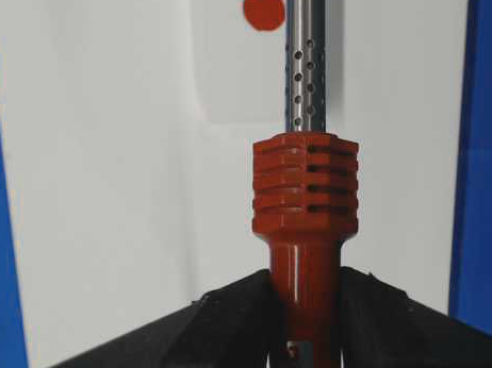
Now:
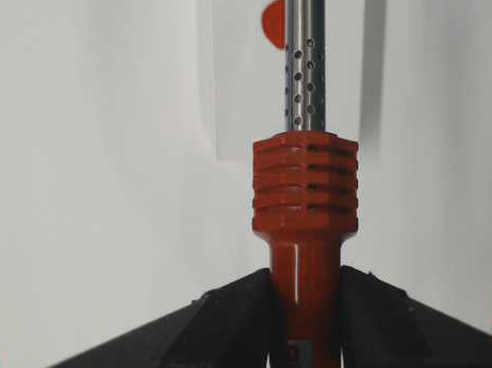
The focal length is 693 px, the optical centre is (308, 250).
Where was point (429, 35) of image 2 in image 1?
[378, 22]
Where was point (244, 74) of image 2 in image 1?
[226, 55]
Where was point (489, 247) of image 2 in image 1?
[441, 203]
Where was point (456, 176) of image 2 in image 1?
[408, 140]
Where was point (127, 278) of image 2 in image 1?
[132, 232]
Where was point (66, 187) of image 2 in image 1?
[80, 153]
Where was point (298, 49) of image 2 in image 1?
moved
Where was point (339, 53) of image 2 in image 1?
hidden
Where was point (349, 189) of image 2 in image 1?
on the gripper
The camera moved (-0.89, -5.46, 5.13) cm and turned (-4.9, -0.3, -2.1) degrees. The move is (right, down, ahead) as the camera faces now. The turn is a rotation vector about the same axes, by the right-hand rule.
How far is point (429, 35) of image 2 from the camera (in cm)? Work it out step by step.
Match in image 1: (378, 22)
Lens distortion: small
Without the rotation = (378, 22) rotated by (4.9, 0.3, 2.1) degrees = (394, -43)
Disparity in y = -43 - 35 = -78 px
Pixels from centre = -43 - 250 = -293 px
Depth = (focal length × move down - pixels from centre × move ahead) / disparity = (693 × (-5.46) - (-293) × 5.13) / (-78) = (-3783.78 - (-1503.09)) / (-78) = -2280.69 / (-78) = 29.2 cm
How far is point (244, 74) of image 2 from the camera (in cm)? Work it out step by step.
Match in image 1: (226, 55)
Lens distortion: small
Without the rotation = (226, 55) rotated by (4.9, 0.3, 2.1) degrees = (236, -13)
Disparity in y = -13 - 74 = -87 px
Pixels from centre = -13 - 250 = -263 px
Depth = (focal length × move down - pixels from centre × move ahead) / disparity = (693 × (-5.46) - (-263) × 5.13) / (-87) = (-3783.78 - (-1349.19)) / (-87) = -2434.59 / (-87) = 28.0 cm
